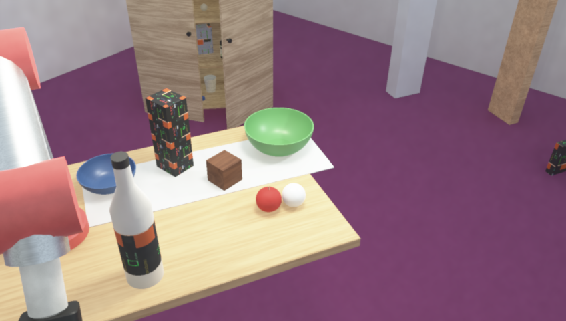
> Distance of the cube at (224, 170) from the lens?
1.26 metres
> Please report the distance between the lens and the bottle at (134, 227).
0.95 metres
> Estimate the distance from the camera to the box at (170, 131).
1.25 metres
